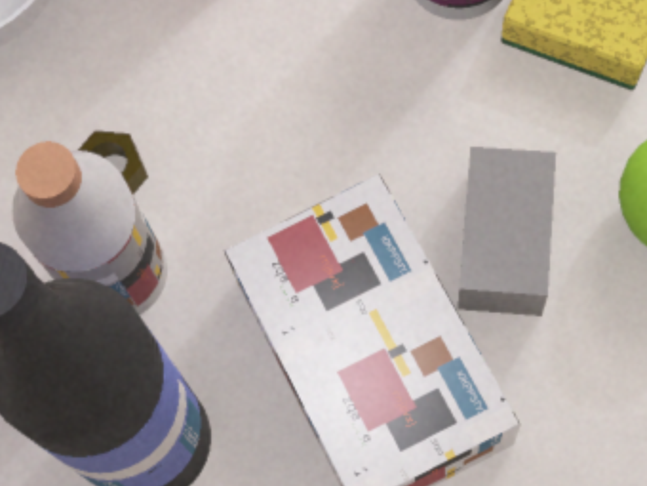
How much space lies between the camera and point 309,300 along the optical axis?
73.6cm

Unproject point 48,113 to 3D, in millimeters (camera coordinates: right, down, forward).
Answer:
(-173, -82, 850)

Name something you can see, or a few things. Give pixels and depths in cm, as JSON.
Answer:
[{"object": "bottle", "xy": [86, 223], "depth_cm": 68.3}, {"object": "sponge", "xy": [585, 16], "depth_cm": 81.1}, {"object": "block", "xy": [507, 231], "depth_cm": 75.9}]

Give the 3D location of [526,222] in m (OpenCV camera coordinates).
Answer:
(0.114, -0.012, 0.760)

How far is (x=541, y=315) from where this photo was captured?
782 millimetres

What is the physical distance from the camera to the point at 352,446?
2.321ft

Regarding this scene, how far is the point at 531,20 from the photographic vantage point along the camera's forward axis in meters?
0.81

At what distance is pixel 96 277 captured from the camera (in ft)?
2.37

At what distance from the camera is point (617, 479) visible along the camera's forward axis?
74.9 centimetres

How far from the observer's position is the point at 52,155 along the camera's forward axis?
661 mm

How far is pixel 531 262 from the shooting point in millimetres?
752
